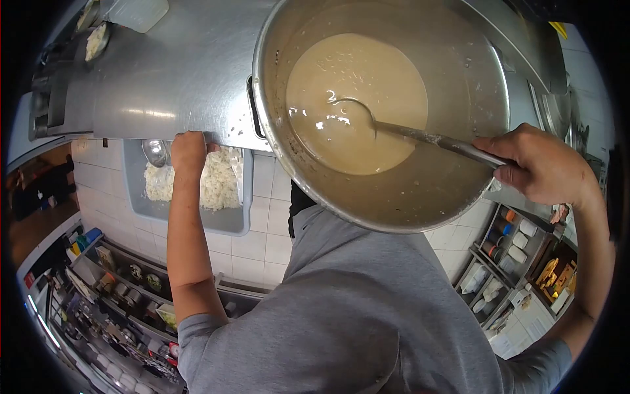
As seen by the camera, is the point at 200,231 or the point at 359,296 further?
the point at 200,231

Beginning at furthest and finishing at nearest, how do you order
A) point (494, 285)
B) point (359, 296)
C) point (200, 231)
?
point (494, 285) > point (200, 231) > point (359, 296)

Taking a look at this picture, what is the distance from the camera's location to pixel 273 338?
0.183 meters

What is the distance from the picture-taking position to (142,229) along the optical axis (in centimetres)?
154.2

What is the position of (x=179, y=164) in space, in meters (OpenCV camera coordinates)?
(-0.283, -0.063, 0.348)

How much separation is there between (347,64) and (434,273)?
1.416 ft

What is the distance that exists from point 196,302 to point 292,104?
42.3 cm

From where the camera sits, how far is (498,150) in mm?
162

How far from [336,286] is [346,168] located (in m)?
0.297

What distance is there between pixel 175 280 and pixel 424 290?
410 mm

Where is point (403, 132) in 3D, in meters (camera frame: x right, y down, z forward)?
(0.158, -0.111, 0.328)

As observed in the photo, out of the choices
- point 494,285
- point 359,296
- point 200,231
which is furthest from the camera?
point 494,285

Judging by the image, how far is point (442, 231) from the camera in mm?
1753

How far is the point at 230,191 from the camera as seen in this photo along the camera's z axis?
76.7cm

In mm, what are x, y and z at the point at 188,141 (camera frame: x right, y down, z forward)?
(-276, -114, 366)

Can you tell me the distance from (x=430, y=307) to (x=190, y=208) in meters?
0.432

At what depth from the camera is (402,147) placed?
446mm

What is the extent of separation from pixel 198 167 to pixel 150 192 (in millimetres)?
639

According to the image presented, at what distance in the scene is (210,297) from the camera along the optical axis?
0.285 m

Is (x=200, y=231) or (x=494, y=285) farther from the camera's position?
(x=494, y=285)

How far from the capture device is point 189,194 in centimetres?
34.0

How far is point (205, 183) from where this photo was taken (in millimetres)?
725
